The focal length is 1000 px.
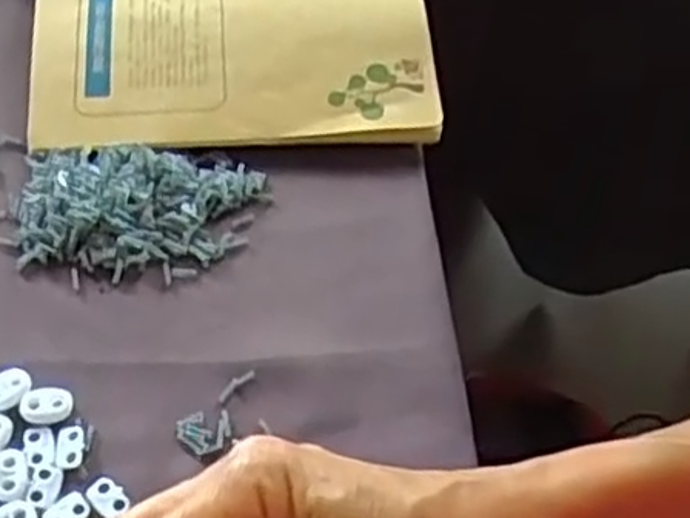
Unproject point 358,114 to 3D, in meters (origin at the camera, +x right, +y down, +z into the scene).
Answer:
(0.005, -0.073, 0.519)

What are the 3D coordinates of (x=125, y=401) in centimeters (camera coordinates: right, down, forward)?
(-9.6, 6.2, 42.4)

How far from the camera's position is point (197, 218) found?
48.0 cm

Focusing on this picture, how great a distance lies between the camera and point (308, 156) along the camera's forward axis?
1.687 ft

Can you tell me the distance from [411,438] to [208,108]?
20.0cm

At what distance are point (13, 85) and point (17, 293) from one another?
128 mm

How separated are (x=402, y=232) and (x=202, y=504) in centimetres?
23.4

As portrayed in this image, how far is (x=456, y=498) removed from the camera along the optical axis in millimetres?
294

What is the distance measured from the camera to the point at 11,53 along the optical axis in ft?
1.744

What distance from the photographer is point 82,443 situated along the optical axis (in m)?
0.408

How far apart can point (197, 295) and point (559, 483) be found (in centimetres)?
20.7

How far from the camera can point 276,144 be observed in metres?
0.513

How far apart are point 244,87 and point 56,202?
0.117 meters

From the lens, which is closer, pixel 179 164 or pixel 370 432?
pixel 370 432

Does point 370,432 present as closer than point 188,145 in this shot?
Yes

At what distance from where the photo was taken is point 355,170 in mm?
512

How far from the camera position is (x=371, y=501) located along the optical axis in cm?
28.4

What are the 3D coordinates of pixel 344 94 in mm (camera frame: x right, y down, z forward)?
(-2, -84, 524)

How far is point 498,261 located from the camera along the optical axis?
104.5 centimetres

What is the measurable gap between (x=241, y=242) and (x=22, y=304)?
10.7cm
